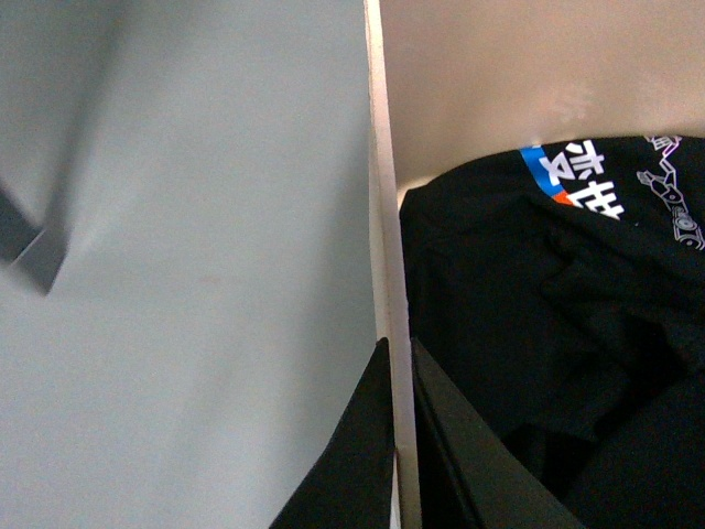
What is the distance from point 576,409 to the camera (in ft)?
0.758

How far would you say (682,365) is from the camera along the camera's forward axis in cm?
23.1

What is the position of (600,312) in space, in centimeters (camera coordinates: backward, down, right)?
(-24.4, 2.3, 13.9)

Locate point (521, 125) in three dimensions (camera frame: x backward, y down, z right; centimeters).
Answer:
(-25.7, -8.6, 10.0)

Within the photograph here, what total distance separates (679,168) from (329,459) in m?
0.302

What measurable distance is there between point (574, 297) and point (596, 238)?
3.8 centimetres

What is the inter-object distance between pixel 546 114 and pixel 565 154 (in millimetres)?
41

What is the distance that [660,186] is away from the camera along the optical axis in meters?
0.267

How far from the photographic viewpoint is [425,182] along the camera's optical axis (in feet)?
0.957

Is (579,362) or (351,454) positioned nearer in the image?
(351,454)

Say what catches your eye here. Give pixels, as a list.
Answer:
- thin hamper wall (382, 219)

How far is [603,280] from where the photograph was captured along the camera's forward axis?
251 mm

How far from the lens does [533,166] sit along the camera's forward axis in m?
0.278

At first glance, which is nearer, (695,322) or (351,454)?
(351,454)

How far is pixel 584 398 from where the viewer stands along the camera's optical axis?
0.234 metres

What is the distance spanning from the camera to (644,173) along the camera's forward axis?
0.888ft

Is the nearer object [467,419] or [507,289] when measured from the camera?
[467,419]
